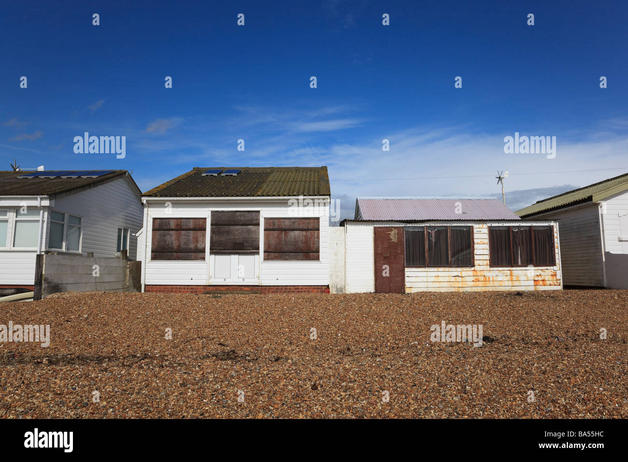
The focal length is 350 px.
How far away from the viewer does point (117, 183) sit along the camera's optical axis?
59.9 ft

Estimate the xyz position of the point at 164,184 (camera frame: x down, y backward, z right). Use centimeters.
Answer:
(-205, -1555, -661)

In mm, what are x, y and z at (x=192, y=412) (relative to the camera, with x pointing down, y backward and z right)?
(2086, -4059, -1403)

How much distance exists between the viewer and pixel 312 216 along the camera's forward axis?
13.6m

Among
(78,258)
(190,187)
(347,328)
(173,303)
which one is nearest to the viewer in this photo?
(347,328)

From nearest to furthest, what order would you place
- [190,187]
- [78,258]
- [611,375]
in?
1. [611,375]
2. [78,258]
3. [190,187]

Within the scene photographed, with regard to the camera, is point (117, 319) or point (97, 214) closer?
point (117, 319)

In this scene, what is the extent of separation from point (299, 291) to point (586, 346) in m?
8.74

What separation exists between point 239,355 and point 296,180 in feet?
36.0

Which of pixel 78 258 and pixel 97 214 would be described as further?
pixel 97 214

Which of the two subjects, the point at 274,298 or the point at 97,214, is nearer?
the point at 274,298

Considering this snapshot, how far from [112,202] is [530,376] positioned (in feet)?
61.7

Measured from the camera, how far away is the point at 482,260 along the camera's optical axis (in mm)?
13867

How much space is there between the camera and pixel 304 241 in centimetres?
1352

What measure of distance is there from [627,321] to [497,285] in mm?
5103

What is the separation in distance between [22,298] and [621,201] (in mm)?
23324

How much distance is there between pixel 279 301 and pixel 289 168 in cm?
1001

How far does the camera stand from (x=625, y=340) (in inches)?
283

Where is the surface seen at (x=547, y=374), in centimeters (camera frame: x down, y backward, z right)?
(210, -515, 340)

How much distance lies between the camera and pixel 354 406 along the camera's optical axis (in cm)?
422

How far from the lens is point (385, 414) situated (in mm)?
4047

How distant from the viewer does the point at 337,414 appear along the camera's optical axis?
4027mm

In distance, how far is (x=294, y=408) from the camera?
4180 millimetres
